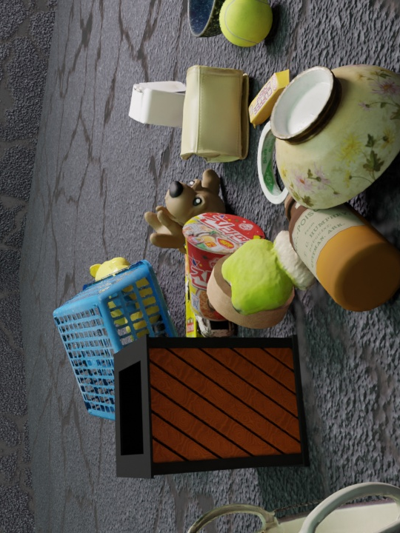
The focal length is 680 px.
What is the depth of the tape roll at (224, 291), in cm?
75.3
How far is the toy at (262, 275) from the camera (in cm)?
69.9
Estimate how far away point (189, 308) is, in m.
0.982
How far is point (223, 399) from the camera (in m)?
0.689
